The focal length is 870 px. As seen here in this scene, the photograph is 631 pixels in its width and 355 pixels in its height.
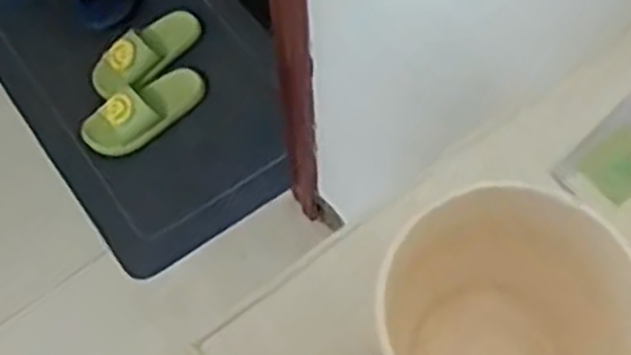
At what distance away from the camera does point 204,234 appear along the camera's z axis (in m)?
1.490

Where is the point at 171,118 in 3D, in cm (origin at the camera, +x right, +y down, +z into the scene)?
(-26.7, -10.9, 161.4)

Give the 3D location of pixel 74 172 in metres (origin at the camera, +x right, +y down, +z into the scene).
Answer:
(-0.429, -0.008, 1.553)

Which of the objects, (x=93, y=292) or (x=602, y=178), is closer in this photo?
(x=602, y=178)

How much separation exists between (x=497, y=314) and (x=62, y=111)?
136.7cm

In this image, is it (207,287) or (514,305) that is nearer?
(514,305)

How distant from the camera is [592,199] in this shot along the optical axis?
0.443 meters

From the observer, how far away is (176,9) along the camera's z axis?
5.495 ft

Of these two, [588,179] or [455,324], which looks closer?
[455,324]

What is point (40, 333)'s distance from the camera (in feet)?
4.777

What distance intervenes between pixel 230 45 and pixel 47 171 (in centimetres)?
41.2

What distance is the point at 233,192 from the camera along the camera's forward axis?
59.86 inches

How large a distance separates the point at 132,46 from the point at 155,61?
0.167ft

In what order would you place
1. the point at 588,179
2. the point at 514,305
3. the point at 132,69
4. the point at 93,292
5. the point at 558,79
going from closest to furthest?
the point at 514,305, the point at 588,179, the point at 558,79, the point at 93,292, the point at 132,69

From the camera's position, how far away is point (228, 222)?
4.865 ft

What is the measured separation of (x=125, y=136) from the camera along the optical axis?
1571mm

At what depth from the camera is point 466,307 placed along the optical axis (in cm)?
40.6

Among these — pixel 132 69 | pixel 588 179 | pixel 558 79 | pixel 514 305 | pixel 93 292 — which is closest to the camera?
pixel 514 305

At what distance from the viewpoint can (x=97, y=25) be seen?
66.02 inches

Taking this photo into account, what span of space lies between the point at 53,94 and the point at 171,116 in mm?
229

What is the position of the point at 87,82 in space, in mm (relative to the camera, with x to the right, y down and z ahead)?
(-428, -179, 1635)

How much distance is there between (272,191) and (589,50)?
3.221 feet

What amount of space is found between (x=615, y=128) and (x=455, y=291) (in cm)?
13.7
